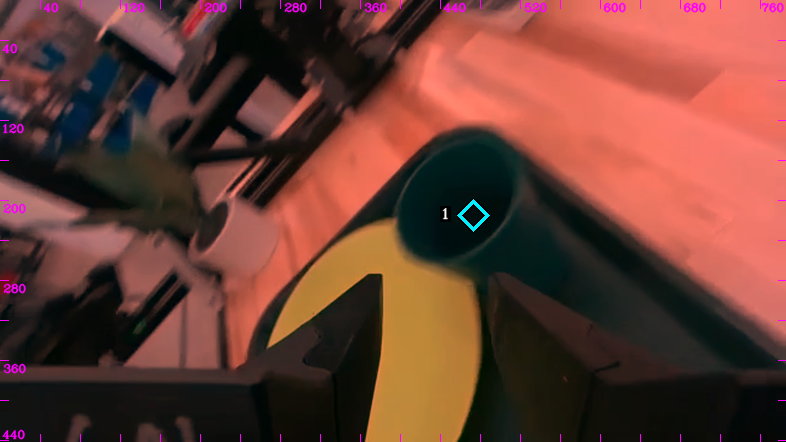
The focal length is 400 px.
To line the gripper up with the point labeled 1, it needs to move 0.043 meters to the right.
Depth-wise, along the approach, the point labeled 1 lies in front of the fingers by 0.172 meters.
